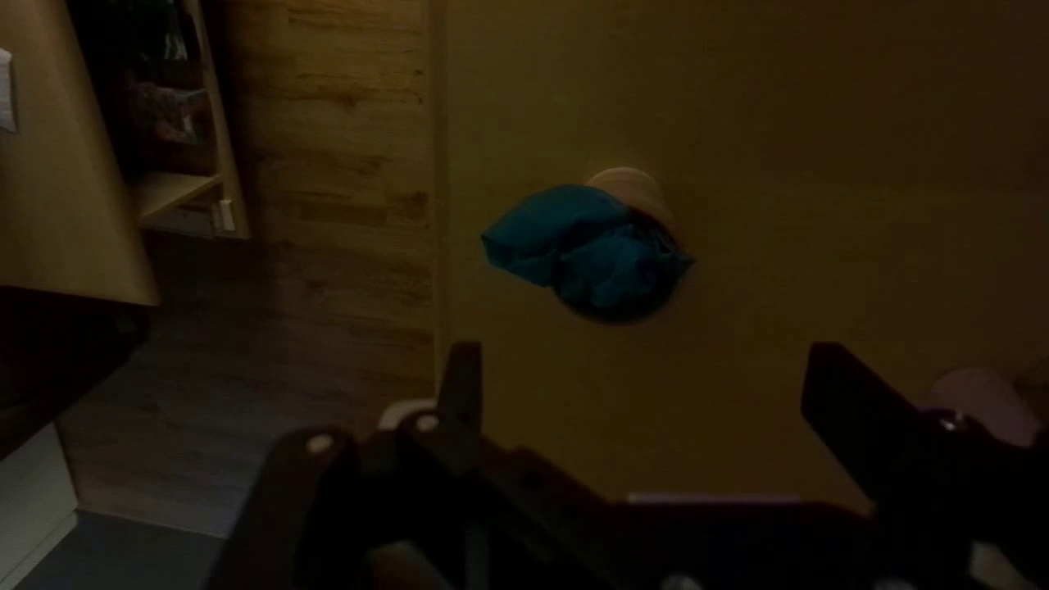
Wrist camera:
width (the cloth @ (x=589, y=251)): 90 mm
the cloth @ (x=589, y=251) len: 134 mm
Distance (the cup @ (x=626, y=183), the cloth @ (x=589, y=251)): 102 mm
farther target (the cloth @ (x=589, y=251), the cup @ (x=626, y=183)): the cup
